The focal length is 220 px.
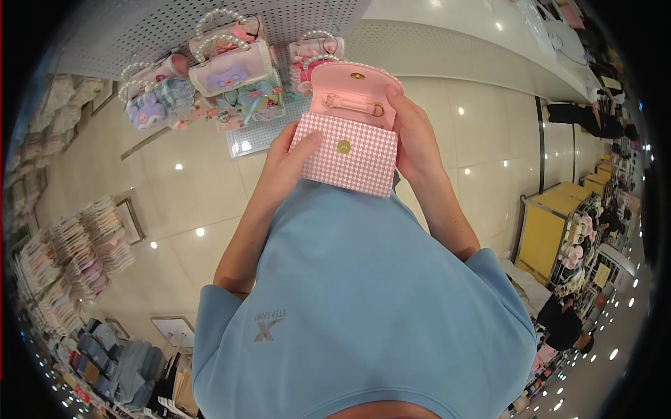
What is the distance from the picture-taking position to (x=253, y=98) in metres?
0.484

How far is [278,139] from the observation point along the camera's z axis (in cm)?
27.8

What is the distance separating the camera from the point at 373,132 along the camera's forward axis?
252 millimetres

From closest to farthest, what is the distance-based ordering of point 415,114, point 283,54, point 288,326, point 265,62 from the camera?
point 288,326 < point 415,114 < point 265,62 < point 283,54

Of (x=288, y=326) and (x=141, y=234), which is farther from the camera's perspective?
(x=141, y=234)

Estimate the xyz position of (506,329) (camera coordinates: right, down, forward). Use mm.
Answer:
(178, 113, 139)

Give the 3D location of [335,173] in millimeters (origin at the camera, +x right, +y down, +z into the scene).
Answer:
(7, -60, 285)

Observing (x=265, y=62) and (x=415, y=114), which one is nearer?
(x=415, y=114)

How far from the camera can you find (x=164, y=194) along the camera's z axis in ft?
4.259

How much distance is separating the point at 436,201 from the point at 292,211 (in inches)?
8.38

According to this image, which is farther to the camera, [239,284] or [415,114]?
[239,284]

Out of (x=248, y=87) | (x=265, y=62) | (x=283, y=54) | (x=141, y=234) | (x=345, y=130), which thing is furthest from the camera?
(x=141, y=234)

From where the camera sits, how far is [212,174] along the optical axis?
4.088 feet

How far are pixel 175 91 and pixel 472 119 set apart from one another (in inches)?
76.66

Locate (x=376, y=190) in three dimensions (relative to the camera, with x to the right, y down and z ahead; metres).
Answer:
(0.061, -0.038, 0.285)

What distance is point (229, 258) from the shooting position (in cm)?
32.9

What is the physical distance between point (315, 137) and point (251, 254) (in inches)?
8.12

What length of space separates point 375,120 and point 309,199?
0.155 meters

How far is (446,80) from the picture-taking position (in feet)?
4.184

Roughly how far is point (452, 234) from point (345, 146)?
8.60 inches

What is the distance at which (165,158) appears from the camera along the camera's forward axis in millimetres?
1206

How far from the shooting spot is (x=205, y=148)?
1.187 metres

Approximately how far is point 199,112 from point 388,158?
0.533 metres
